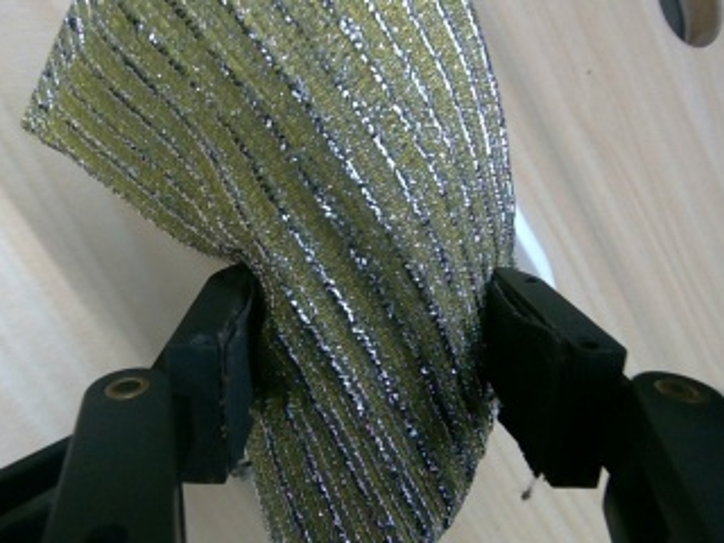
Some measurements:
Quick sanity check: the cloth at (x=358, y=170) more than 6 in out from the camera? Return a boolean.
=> false
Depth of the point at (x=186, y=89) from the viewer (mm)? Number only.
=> 75
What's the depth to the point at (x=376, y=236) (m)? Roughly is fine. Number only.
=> 0.08
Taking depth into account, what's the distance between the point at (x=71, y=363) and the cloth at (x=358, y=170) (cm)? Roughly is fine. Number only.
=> 10
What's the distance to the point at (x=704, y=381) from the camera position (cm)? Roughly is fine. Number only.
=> 24
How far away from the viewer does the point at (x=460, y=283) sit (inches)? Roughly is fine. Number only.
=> 3
